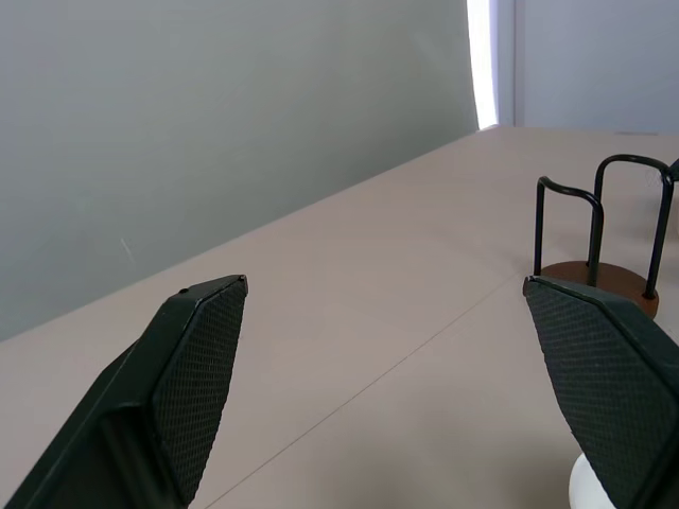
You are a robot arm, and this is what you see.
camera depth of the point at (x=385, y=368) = 34.9 cm
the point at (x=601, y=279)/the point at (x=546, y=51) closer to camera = the point at (x=601, y=279)
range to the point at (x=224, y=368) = 8.7 cm
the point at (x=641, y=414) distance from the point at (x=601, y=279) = 35.0 cm
